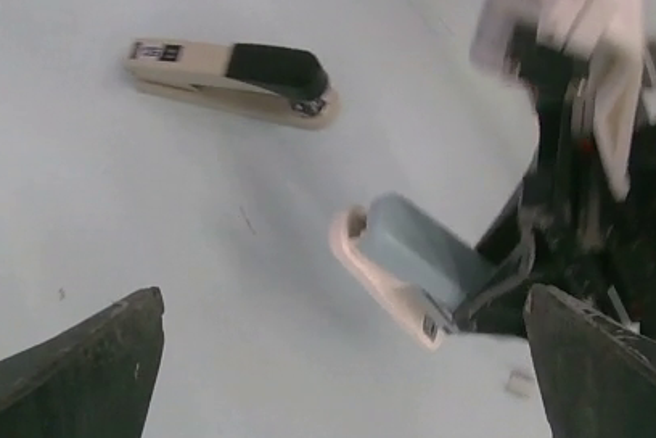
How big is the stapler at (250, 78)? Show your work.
Actual span ~ 15.1 cm
Edges: (128, 54), (336, 96)
Apparent span = sqrt((336 - 128)**2 + (96 - 54)**2) = 212 px
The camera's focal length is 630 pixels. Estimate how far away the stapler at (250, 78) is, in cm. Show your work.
Distance = focal length * actual span / apparent span = 630 * 15.1 / 212 = 44.9 cm
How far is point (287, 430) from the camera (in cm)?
41.3
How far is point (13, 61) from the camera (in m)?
0.479
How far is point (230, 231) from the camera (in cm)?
44.4
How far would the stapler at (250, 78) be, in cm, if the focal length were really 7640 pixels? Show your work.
Distance = focal length * actual span / apparent span = 7640 * 15.1 / 212 = 544.2 cm
